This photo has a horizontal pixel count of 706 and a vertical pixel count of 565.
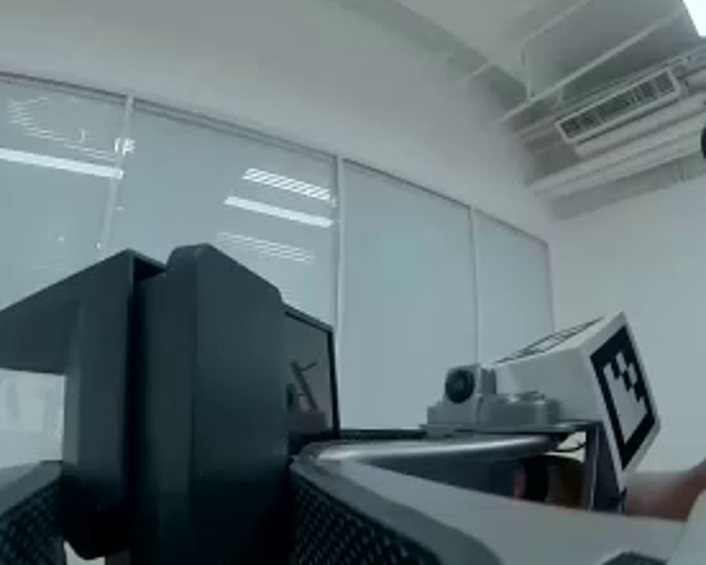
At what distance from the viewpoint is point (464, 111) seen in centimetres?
293.1

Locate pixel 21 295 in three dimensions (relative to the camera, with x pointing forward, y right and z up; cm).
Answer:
(101.0, -113.5, -5.5)

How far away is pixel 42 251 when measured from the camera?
1.074 m

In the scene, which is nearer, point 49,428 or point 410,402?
point 49,428

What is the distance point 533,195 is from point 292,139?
2282 millimetres

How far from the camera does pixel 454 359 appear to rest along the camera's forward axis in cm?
234.3

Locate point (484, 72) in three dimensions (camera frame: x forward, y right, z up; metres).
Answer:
(2.962, 1.106, 1.557)

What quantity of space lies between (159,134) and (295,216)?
2.378 feet

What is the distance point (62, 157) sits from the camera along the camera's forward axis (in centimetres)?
116.2

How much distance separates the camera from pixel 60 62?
117.9 centimetres

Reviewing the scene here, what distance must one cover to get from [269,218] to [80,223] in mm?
831

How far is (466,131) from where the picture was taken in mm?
2873

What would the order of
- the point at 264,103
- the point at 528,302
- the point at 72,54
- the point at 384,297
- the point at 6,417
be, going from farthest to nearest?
the point at 528,302 → the point at 384,297 → the point at 264,103 → the point at 72,54 → the point at 6,417

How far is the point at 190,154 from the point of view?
1520 mm

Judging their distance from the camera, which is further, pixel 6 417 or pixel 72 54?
pixel 72 54

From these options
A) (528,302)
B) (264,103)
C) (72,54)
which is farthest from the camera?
(528,302)

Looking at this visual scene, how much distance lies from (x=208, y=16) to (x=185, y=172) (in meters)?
0.968

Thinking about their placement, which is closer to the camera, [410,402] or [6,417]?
[6,417]

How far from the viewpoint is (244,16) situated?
6.049 feet

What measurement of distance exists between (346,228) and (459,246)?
879mm

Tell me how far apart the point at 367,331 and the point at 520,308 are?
4.744 ft

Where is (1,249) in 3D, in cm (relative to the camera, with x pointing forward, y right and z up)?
(97.4, -121.6, 12.1)

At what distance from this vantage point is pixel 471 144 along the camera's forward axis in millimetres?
2874
